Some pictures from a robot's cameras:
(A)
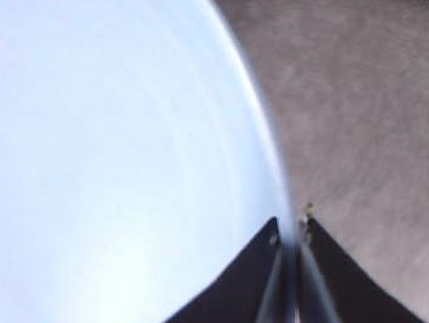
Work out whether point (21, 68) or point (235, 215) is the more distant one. point (21, 68)
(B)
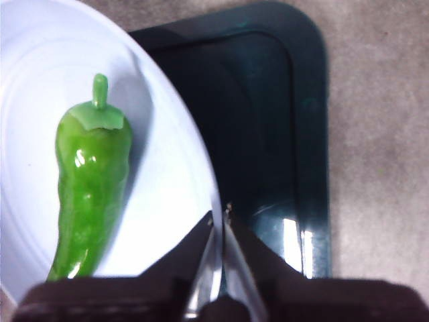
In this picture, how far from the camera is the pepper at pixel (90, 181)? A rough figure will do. 6 inches
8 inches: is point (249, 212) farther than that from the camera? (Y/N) N
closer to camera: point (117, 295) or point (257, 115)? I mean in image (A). point (257, 115)
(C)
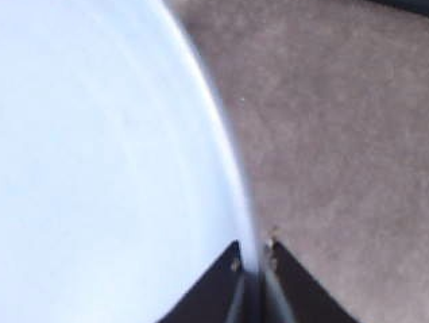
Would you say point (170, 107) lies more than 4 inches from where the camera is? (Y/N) Y
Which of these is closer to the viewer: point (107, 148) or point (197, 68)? point (197, 68)
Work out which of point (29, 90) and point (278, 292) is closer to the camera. point (278, 292)
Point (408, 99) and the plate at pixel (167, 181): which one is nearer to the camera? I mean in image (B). point (408, 99)
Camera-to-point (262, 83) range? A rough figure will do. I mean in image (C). 13 inches
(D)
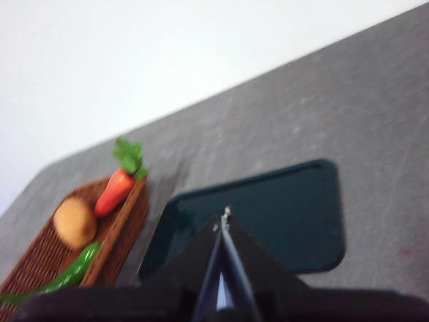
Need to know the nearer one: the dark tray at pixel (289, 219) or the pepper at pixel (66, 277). the dark tray
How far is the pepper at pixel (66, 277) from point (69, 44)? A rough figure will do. 23 inches
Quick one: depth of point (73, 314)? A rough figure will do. 2 inches
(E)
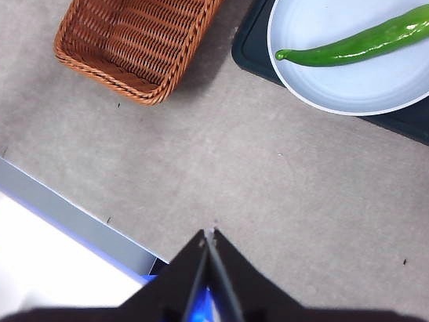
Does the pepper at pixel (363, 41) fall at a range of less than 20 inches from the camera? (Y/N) Y
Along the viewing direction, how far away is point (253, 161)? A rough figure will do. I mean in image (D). 20 inches
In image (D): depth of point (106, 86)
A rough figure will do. 34 inches
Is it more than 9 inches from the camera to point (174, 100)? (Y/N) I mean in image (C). N
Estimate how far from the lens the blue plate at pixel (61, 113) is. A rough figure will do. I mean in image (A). 7 inches
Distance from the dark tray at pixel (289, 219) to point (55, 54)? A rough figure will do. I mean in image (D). 29 inches
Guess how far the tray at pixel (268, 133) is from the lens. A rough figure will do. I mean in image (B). 5 inches
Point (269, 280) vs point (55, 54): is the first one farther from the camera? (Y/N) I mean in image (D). N
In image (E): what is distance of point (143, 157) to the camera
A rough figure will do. 18 inches
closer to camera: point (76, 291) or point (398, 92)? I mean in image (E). point (398, 92)
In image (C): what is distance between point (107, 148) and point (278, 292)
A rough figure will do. 3 inches
